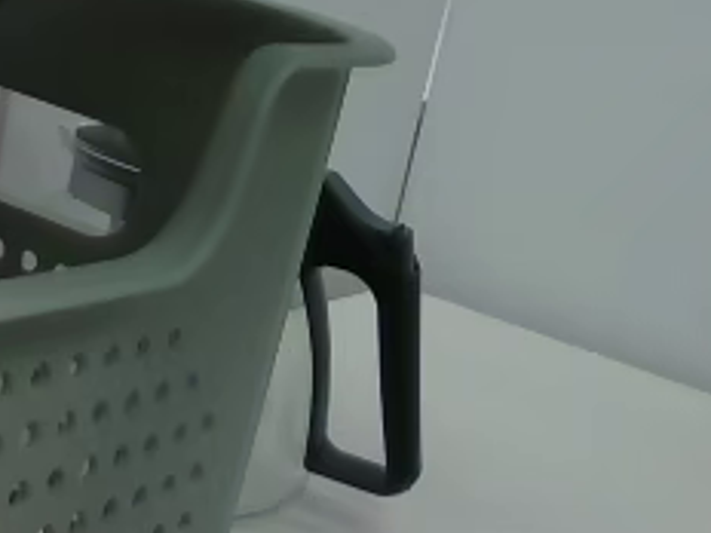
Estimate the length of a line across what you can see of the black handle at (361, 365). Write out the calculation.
Actual size: about 10.1 cm
Endpoints: (361, 200), (361, 488)
Size in pixels = 488 - 200 = 288 px
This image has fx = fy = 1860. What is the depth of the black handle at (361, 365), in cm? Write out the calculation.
Distance from the camera = focal length * actual size / size in pixels = 1860 * 10.1 / 288 = 65.2 cm
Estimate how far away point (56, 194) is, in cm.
68.9
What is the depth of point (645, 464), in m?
0.81
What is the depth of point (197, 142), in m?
0.41
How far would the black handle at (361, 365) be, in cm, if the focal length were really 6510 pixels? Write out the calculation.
Distance from the camera = focal length * actual size / size in pixels = 6510 * 10.1 / 288 = 228.3 cm
